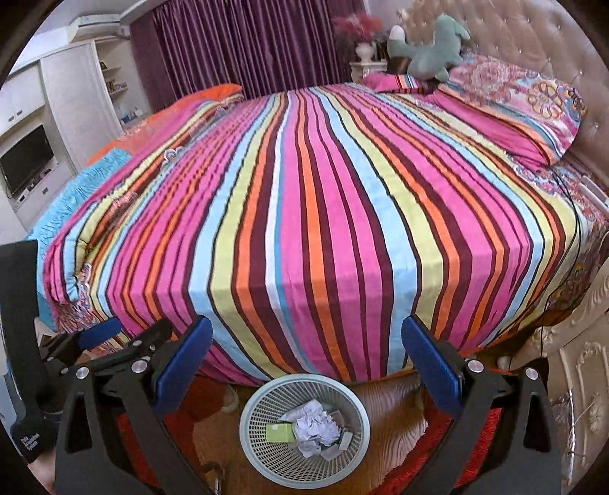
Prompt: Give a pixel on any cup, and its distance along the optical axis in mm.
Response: I don't see the cup anywhere in the frame.

Prompt: Does this frame include the paper? Answer yes or no.
Response: yes

